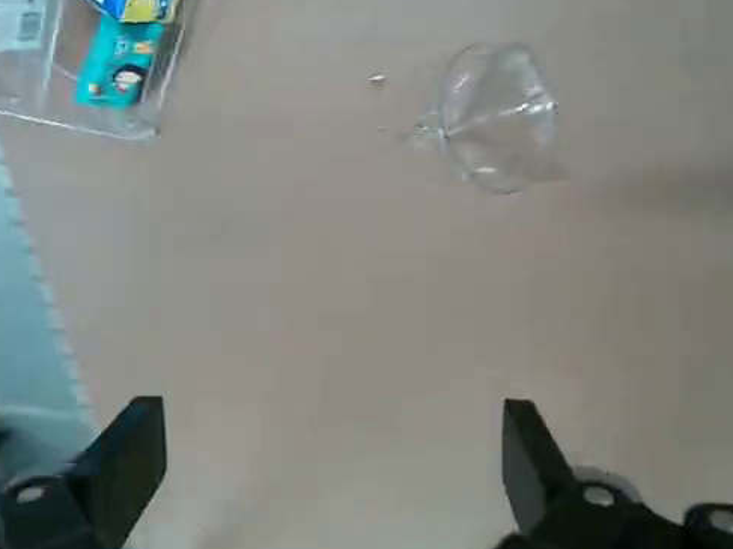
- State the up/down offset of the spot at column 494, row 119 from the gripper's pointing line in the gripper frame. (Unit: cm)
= up: 9.0
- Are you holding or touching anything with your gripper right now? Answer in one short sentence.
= No, my gripper is open with nothing between its fingers.
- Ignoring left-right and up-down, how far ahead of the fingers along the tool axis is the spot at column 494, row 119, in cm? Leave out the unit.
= 33.8
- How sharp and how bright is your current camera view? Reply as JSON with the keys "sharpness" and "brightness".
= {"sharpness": "somewhat blurry", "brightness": "moderate"}
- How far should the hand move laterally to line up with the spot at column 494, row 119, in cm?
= right: 10.5
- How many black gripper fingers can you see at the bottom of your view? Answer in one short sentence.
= I can see two black gripper fingers.
